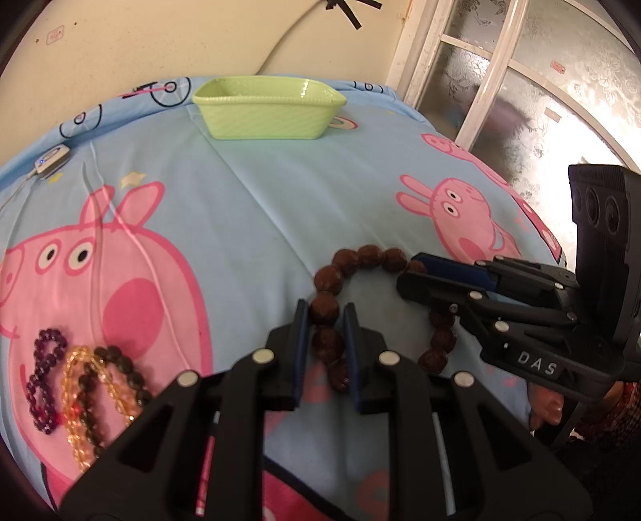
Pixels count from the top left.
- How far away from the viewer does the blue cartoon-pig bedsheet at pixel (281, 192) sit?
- Close to 19.0 cm.
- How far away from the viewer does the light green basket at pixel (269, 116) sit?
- Close to 22.5 cm.
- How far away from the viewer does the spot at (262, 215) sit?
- Close to 17.0 cm.
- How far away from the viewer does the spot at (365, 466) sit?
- Close to 8.1 cm.
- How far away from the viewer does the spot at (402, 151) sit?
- Close to 30.4 cm.
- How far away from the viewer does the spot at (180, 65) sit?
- Close to 26.4 cm.
